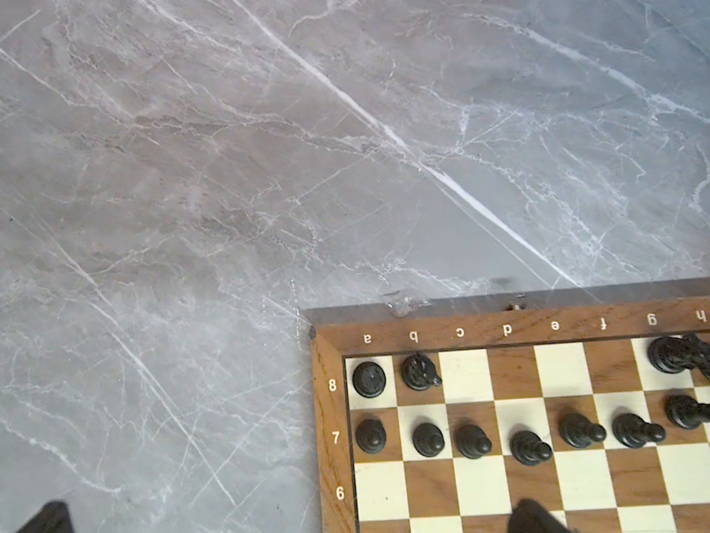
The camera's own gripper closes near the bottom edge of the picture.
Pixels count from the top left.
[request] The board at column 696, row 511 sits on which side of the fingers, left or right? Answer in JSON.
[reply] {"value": "right"}
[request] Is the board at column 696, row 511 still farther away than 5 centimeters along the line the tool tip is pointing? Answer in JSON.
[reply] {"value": true}
